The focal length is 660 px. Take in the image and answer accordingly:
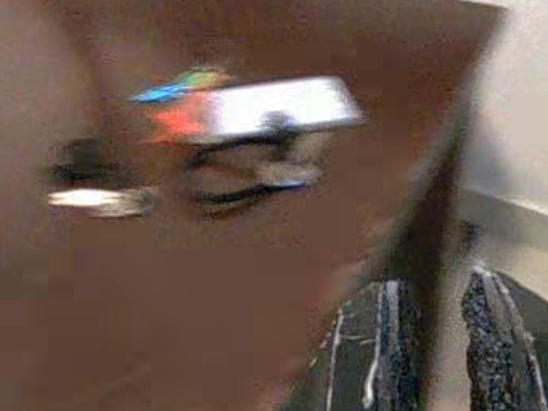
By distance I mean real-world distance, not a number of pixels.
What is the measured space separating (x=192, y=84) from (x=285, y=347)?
8.85 inches

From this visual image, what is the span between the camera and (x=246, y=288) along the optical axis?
29.5 cm

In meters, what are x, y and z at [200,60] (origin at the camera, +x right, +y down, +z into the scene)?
(-0.049, -0.100, 0.464)

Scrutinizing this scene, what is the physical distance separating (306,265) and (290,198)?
1.88 inches

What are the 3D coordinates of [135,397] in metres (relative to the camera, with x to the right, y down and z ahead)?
(-0.052, 0.073, 0.257)

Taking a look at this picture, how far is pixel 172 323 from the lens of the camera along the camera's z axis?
0.284m

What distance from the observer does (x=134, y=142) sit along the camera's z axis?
392 millimetres

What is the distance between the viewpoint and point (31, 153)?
0.394 metres

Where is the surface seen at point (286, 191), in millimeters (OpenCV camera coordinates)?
(7, -7, 341)

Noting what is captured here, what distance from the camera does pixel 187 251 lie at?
0.317 metres

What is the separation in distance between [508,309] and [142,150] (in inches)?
12.51

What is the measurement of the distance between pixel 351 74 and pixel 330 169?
0.355 feet

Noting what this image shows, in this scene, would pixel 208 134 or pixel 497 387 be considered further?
pixel 208 134

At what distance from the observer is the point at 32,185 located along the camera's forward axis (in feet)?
1.214

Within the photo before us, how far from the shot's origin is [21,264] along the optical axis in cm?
32.4

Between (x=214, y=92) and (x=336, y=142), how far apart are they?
0.096 meters

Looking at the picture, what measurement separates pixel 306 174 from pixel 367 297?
0.253 meters

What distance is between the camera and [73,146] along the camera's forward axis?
1.296 ft

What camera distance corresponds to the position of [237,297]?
0.956 feet
